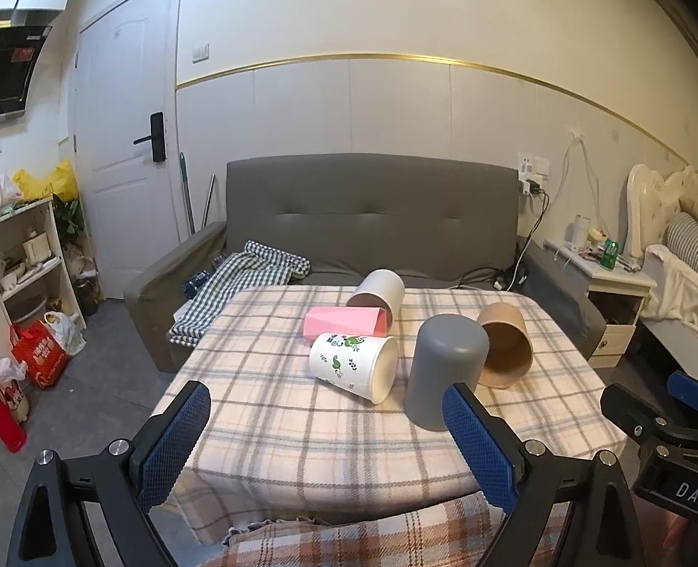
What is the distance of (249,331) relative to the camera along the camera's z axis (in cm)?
42.8

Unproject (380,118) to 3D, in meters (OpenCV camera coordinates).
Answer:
(0.134, -0.651, 1.052)

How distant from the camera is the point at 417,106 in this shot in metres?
1.02

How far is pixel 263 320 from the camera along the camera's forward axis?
0.46 m

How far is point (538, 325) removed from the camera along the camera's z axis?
45.0 centimetres

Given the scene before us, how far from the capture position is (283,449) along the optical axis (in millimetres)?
245

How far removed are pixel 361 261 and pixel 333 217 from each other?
0.20m

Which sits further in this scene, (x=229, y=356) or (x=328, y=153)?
(x=328, y=153)

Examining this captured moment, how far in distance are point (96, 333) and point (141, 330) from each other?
3.051ft

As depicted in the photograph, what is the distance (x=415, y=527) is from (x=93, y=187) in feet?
6.80

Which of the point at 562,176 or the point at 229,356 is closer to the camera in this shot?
the point at 229,356

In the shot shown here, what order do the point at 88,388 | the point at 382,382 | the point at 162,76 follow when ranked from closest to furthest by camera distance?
the point at 382,382 → the point at 88,388 → the point at 162,76

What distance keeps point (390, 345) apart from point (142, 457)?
0.27m

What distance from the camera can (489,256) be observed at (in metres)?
1.07

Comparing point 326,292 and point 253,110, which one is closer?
point 326,292

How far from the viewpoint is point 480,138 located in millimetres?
1036

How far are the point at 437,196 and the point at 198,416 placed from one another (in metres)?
1.09

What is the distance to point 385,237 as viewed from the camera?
1100mm

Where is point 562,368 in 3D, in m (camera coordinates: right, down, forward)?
(0.313, 0.117, 0.341)

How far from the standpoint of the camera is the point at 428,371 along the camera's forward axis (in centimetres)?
25.1

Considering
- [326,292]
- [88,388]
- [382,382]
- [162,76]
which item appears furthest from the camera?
[162,76]

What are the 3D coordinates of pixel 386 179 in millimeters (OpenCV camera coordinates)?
(143, -384, 1051)

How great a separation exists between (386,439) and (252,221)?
3.453 ft
